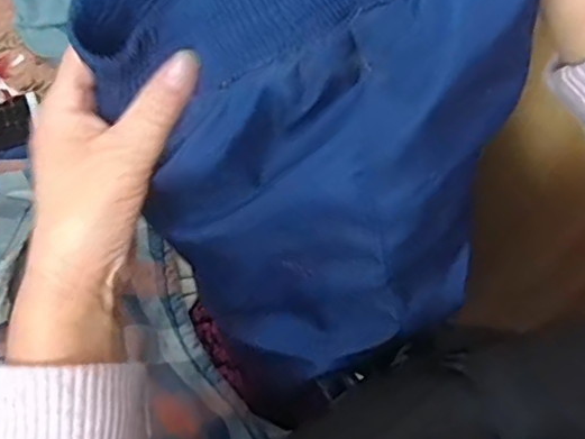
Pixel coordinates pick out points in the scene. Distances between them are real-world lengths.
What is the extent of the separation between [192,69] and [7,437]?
17.6cm

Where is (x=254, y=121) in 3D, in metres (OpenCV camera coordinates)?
(-0.016, -0.040, 0.268)

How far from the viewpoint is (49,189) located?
0.289m

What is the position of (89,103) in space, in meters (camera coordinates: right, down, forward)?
(-0.095, -0.054, 0.296)

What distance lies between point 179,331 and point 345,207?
375mm

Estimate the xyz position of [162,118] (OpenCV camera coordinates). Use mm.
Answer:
(-58, -45, 288)

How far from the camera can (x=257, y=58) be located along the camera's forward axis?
0.858 ft

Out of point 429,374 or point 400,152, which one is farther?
point 429,374

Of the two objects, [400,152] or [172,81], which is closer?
[400,152]

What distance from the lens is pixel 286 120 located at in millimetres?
268

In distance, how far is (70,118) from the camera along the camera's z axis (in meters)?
0.289

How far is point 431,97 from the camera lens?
23.7 cm

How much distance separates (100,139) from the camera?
28.6 cm

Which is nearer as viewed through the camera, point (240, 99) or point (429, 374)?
point (240, 99)

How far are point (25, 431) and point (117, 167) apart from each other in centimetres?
11.8

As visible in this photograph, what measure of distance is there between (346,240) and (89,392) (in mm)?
130

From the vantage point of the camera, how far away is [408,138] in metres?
0.251

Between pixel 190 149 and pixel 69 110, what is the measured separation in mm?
60

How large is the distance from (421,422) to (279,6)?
164mm

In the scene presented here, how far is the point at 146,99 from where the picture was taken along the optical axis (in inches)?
11.29

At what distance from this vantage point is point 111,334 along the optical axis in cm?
31.1
